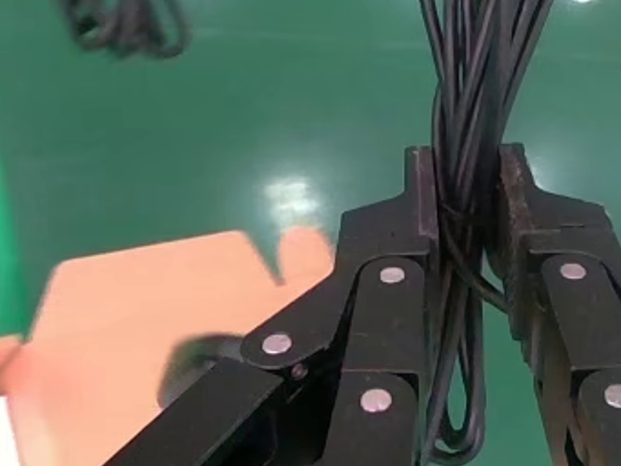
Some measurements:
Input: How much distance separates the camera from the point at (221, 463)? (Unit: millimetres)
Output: 88 mm
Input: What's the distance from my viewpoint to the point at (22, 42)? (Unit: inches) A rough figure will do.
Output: 27 in
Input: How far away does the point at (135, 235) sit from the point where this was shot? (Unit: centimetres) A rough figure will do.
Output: 65 cm
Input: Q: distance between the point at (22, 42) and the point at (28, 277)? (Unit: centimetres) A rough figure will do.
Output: 21 cm
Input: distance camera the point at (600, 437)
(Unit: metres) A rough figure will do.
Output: 0.08 m
